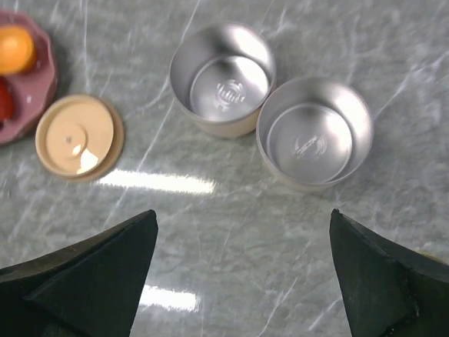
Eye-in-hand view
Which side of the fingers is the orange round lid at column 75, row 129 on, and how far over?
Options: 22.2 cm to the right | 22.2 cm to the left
22.2 cm to the left
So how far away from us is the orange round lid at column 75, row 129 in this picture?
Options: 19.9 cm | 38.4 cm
38.4 cm
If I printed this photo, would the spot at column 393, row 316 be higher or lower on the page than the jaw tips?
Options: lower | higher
lower
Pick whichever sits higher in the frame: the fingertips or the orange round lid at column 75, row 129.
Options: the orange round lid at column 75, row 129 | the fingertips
the orange round lid at column 75, row 129
